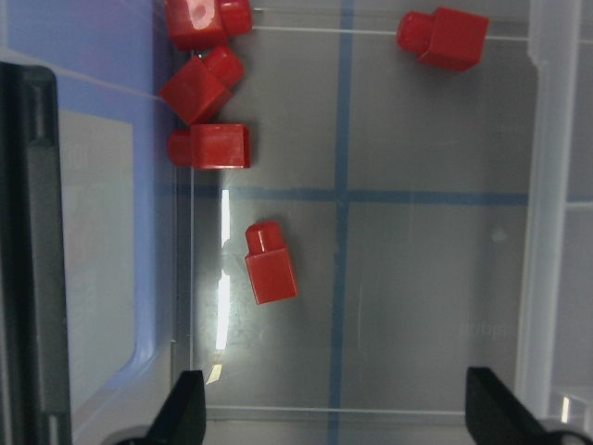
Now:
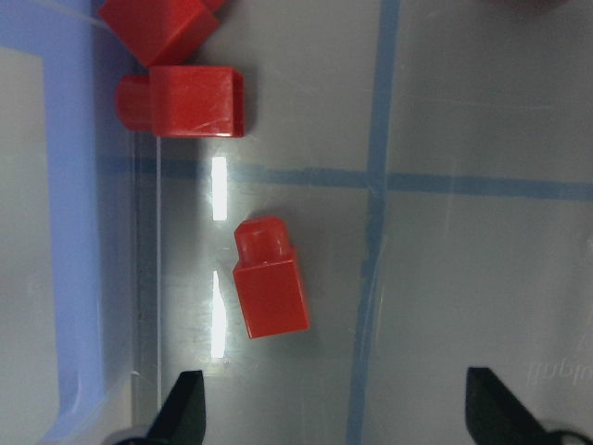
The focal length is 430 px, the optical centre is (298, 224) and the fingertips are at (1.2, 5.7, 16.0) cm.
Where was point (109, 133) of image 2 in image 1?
[163, 168]
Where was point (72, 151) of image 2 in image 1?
[144, 180]
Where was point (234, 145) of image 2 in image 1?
[244, 173]
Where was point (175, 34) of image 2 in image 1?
[206, 104]
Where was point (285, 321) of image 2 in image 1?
[280, 291]
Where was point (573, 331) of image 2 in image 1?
[488, 300]
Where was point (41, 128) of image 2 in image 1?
[130, 166]
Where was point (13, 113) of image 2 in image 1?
[119, 158]
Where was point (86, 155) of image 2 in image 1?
[151, 183]
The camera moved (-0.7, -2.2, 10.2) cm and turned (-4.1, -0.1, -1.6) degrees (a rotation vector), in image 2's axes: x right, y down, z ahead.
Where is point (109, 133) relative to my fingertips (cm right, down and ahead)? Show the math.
In image 1: (163, 168)
Lens distortion: small
Corrected for the turn = (163, 168) rotated by (4.1, 0.1, 1.6) degrees = (164, 133)
Parallax in x = 164 − 109 = 55 px
Pixels from centre = 164 − 298 = -134 px
Depth = (focal length × move right − pixels from centre × move ahead) ÷ parallax = (430 × (-0.7) − (-134) × 10.2) ÷ 55 = (-301 − (-1366.8)) ÷ 55 = 1065.8 ÷ 55 = 19.4 cm
Right of the camera = (x − centre x) × depth ÷ focal length = (109 − 298) × 19.4 ÷ 430 = -8.5 cm
Down from the camera = (y − centre y) × depth ÷ focal length = (133 − 224) × 19.4 ÷ 430 = -4.1 cm
Offset = (right, down, depth) − fingertips = (-8.5, -4.1, 19.4) − (1.2, 5.7, 16.0) = (-9.7, -9.8, 3.4) cm
Between the fingers? no
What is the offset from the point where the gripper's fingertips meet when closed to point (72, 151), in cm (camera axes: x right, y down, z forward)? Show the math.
In image 1: (144, 180)
Lens distortion: small
Corrected for the turn = (144, 180) rotated by (4.1, 0.1, 1.6) degrees = (145, 144)
Parallax in x = 145 − 72 = 73 px
Pixels from centre = 145 − 298 = -153 px
Depth = (focal length × move right − pixels from centre × move ahead) ÷ parallax = (430 × (-0.7) − (-153) × 10.2) ÷ 73 = (-301 − (-1560.6)) ÷ 73 = 1259.6 ÷ 73 = 17.3 cm
Right of the camera = (x − centre x) × depth ÷ focal length = (72 − 298) × 17.3 ÷ 430 = -9.1 cm
Down from the camera = (y − centre y) × depth ÷ focal length = (151 − 224) × 17.3 ÷ 430 = -2.9 cm
Offset = (right, down, depth) − fingertips = (-9.1, -2.9, 17.3) − (1.2, 5.7, 16.0) = (-10.3, -8.6, 1.3) cm
Between the fingers? no
